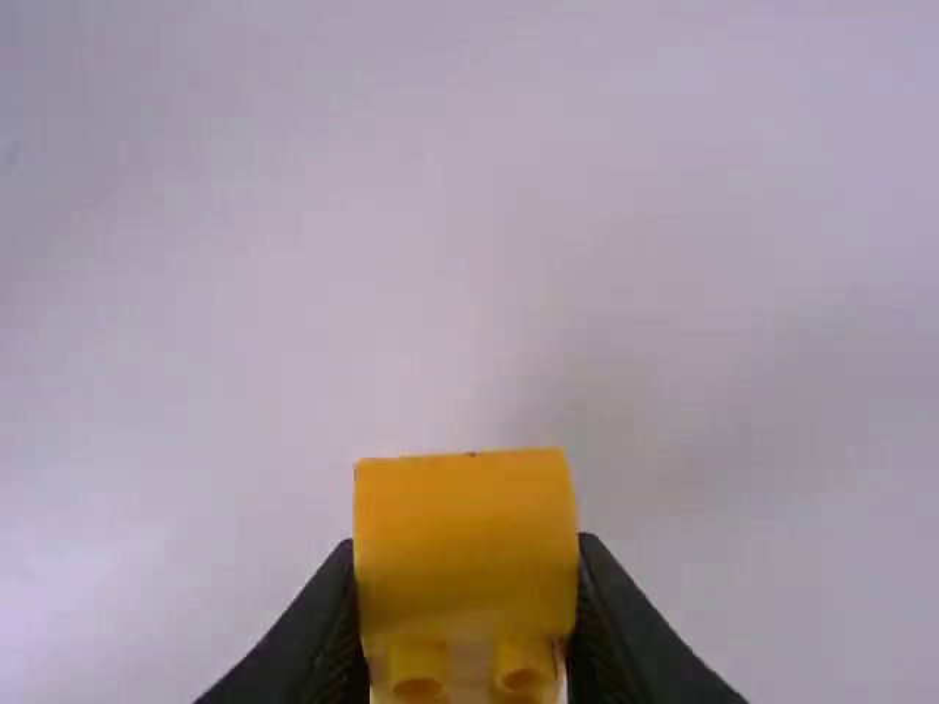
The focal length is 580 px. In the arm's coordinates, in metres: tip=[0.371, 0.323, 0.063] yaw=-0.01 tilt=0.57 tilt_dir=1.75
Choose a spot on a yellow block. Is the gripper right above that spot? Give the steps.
Yellow block: at (467, 543)
Going straight down, the gripper lands at: (475, 569)
Offset right in the picture ≈ 0.001 m
Offset up in the picture ≈ 0.008 m
Picture right, in the arm's axes = (cos(yaw), sin(yaw)) = (cos(-0.01), sin(-0.01)) = (1.000, -0.010)
Picture up, in the arm's axes = (-sin(yaw), cos(yaw)) = (0.010, 1.000)
Move = offset right × picture right + offset up × picture up = 0.001 × (1.000, -0.010) + 0.008 × (0.010, 1.000) = (0.001, 0.008) m
New position = tip + move = (0.371, 0.323) + (0.001, 0.008) = (0.372, 0.331) m
Distance to move = √(0.001² + 0.008²) = 0.008 m
Lined up (within 0.02 m)? 0.008 < 0.02, so yes
